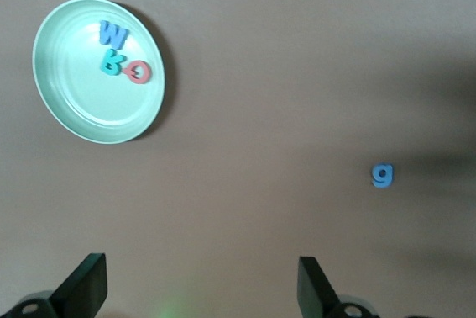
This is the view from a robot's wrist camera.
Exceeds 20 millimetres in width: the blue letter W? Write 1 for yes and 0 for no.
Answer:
1
